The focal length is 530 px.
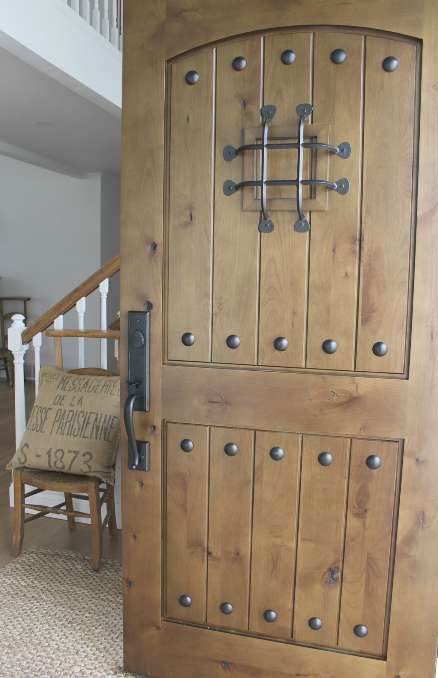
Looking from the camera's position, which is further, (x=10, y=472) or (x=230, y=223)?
(x=10, y=472)

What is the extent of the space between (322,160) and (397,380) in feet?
1.95

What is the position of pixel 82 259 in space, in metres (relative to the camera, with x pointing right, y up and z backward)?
(-1.72, 1.00, -6.65)

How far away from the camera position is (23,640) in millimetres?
1891

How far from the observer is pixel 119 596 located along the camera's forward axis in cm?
215

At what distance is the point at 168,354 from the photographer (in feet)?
4.96

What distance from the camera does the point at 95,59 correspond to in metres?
3.64

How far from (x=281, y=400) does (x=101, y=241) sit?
560 cm

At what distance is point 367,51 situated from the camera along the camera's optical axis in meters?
1.30

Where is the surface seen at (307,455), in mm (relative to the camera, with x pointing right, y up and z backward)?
(242, -317, -1436)

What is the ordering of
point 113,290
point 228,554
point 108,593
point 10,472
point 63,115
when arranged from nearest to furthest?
point 228,554, point 108,593, point 10,472, point 63,115, point 113,290

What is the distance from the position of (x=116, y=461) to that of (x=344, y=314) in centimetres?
164

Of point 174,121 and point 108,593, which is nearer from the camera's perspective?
point 174,121

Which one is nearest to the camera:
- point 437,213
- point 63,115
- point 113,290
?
point 437,213

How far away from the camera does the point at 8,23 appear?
2.83m

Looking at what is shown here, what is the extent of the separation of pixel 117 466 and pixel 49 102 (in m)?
2.91

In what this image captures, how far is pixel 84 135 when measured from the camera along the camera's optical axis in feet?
16.4

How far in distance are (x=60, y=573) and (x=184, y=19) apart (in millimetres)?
2183

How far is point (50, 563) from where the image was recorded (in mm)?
2396

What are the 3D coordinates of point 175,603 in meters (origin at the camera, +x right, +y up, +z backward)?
(-0.13, -0.80, -1.59)

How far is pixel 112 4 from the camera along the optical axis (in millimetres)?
4059

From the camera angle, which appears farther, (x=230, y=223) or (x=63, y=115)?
(x=63, y=115)

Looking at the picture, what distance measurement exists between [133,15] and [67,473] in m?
1.83
